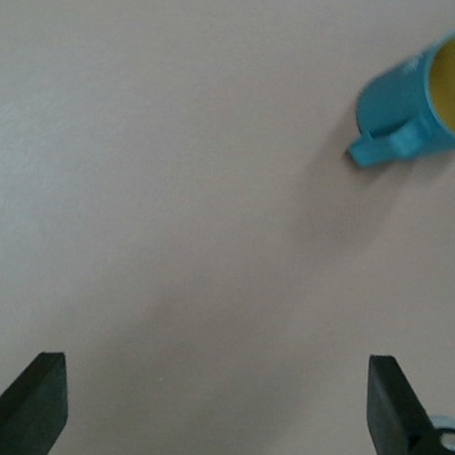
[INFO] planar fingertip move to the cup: 16.4 centimetres to the right / 10.0 centimetres up.
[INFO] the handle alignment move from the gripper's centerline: 9.8 centimetres to the right / 6.0 centimetres up.
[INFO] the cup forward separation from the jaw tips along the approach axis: 24.0 centimetres.
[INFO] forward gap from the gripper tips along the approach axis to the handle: 21.6 centimetres.
